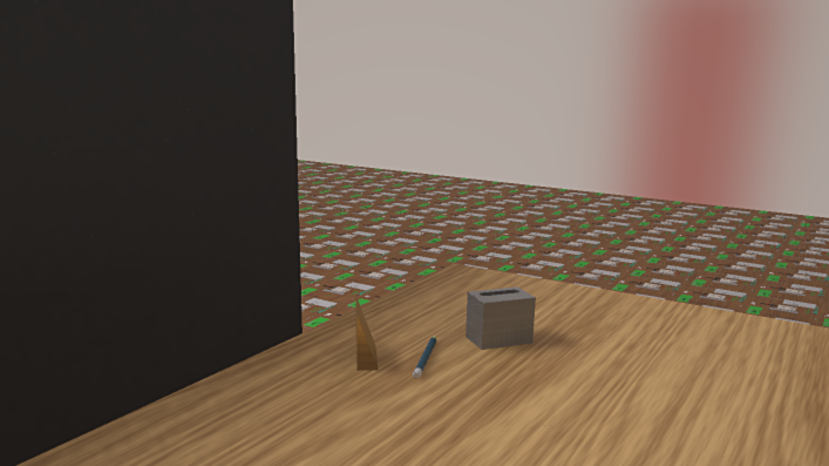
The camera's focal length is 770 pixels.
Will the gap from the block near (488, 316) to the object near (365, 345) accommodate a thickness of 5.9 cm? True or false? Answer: True
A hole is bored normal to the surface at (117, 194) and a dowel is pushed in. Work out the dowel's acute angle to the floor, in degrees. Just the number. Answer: 0
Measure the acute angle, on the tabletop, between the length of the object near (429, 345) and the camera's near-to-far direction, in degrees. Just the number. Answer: 11
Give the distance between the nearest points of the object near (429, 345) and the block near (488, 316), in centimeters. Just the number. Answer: 3.6
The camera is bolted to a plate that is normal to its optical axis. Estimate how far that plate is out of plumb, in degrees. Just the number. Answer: 13
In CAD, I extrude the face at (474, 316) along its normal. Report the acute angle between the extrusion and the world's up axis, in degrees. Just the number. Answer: 90
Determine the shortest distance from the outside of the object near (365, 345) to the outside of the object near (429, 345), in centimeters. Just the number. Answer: 3.8
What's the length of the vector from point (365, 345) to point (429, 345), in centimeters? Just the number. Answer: 8.7
